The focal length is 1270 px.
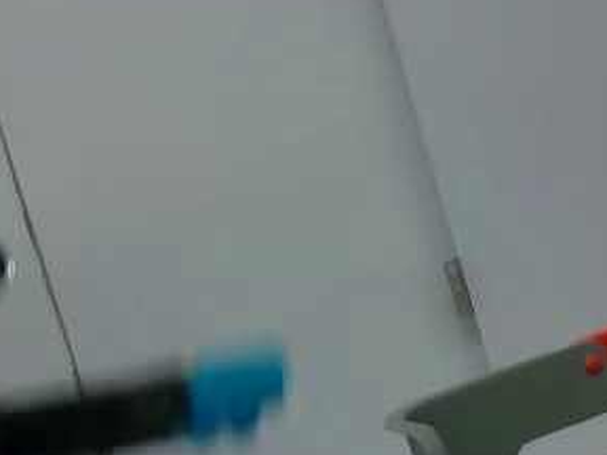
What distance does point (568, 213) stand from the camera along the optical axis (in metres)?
0.844

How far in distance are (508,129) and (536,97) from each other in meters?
0.039

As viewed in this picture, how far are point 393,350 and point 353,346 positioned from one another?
0.104 feet

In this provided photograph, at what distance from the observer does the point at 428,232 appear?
3.216 feet

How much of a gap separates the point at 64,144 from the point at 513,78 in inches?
12.55

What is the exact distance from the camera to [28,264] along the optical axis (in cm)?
90.7

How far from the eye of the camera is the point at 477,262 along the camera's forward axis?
0.949m

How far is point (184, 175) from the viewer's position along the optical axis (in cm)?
93.9

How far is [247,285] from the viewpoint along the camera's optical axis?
94.5 centimetres

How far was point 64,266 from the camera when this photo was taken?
0.913 m

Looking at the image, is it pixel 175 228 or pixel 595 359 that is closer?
pixel 595 359

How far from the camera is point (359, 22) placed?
3.202 ft

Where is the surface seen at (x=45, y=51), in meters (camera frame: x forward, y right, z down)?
(0.920, -0.186, -0.127)

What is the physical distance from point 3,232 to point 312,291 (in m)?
0.233

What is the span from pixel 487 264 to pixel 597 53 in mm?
207

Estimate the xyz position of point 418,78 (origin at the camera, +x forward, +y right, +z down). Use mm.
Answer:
(953, 84, -109)

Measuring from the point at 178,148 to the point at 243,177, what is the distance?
0.175ft

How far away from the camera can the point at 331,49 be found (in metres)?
0.970

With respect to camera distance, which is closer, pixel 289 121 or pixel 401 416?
pixel 401 416

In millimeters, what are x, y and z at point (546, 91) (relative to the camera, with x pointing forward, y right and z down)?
(832, 155, -86)
